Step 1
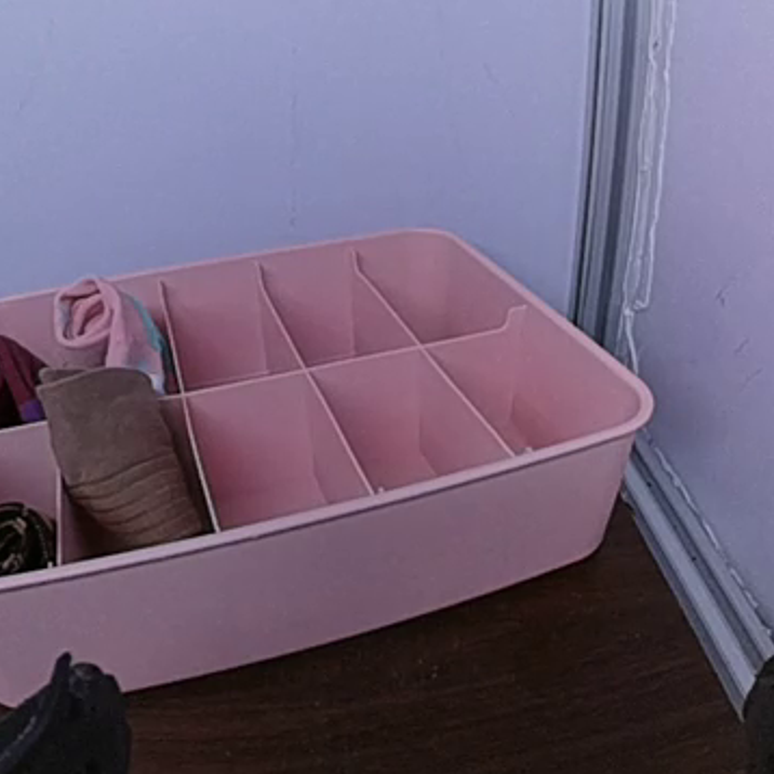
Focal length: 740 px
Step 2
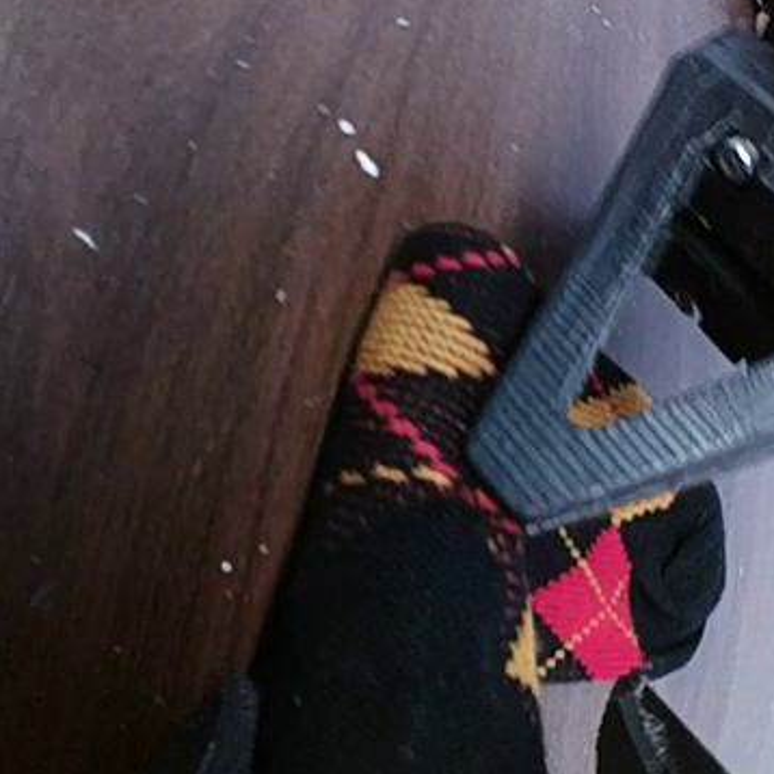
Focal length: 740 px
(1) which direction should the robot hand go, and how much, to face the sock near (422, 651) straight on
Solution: 0.1 in left; 0.8 in up.
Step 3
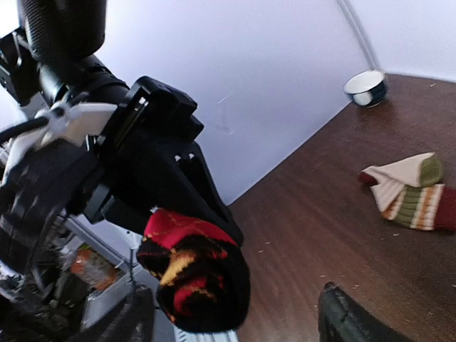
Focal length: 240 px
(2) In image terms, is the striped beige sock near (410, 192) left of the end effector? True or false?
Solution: False.
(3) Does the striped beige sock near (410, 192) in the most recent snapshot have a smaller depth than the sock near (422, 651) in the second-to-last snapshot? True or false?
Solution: False.
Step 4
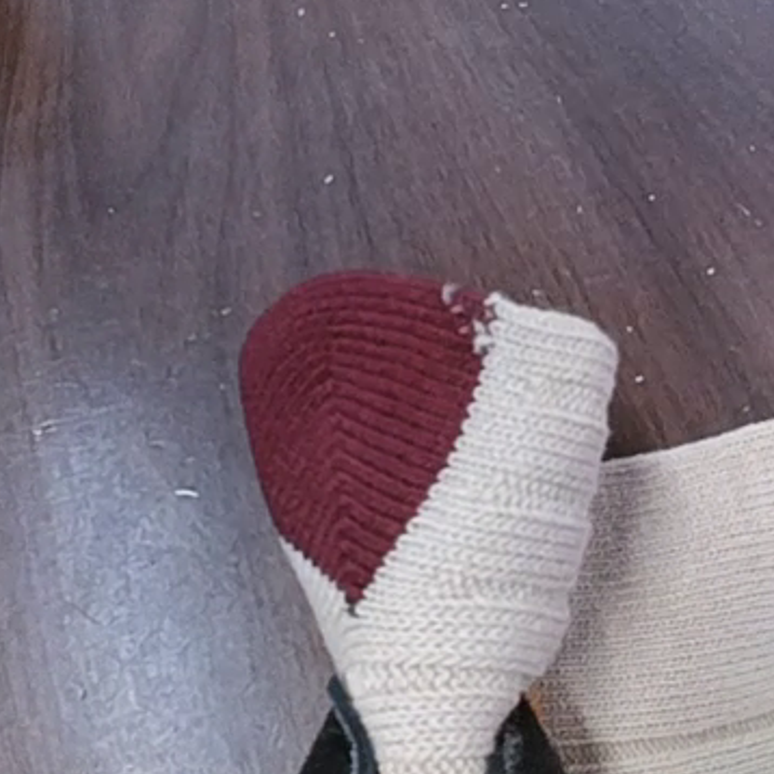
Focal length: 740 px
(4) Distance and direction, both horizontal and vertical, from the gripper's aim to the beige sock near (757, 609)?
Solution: 2.1 in right; 0.1 in up.
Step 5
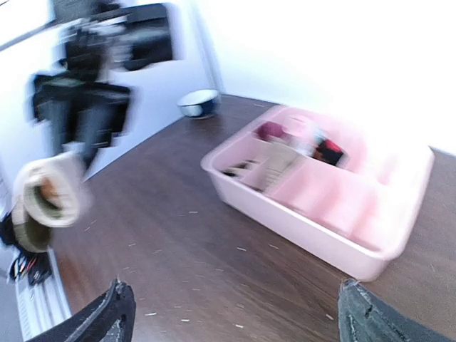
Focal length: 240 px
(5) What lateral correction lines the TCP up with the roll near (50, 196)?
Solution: 4.1 in left.
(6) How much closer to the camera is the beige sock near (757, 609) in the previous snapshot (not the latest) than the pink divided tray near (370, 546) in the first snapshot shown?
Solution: 5.7 in.
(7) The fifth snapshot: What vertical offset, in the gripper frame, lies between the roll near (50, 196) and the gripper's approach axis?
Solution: 1.1 in up.
